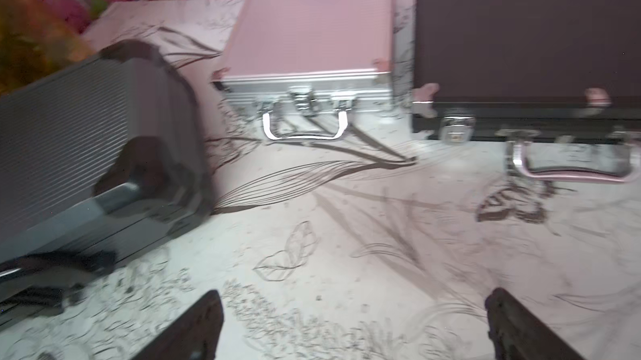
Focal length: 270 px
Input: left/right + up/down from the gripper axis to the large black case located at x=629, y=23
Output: Shift 26.0 centimeters to the right and 7.6 centimeters up.
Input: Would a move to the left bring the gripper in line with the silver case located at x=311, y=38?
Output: yes
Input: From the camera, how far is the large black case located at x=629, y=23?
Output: I'd say 25.6 centimeters.
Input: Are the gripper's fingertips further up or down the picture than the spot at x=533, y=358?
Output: In the picture, the gripper's fingertips appear further up.
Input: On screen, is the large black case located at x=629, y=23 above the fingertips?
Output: Yes.
